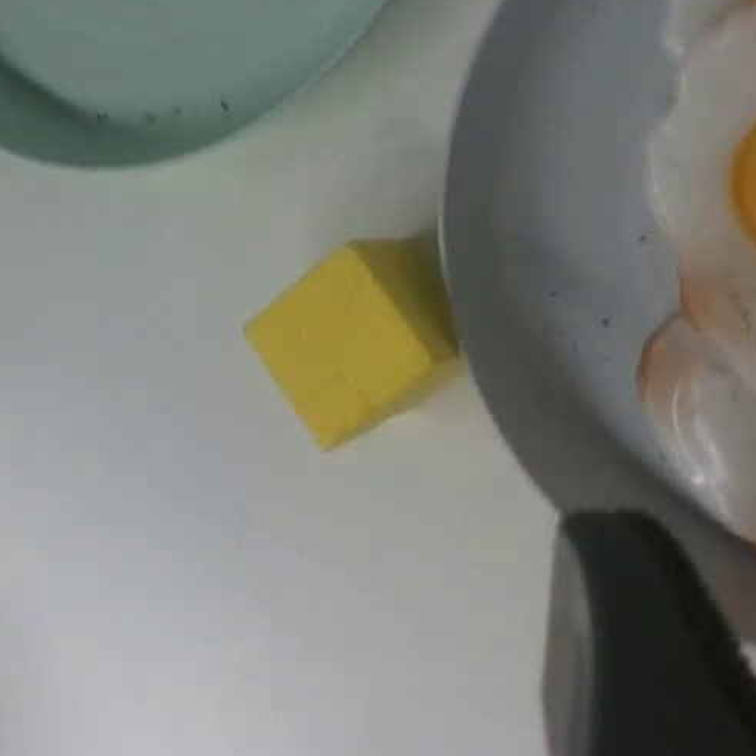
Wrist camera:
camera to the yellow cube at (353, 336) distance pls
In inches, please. 12.2 in.
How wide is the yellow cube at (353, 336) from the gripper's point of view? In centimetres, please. 4.7 cm.
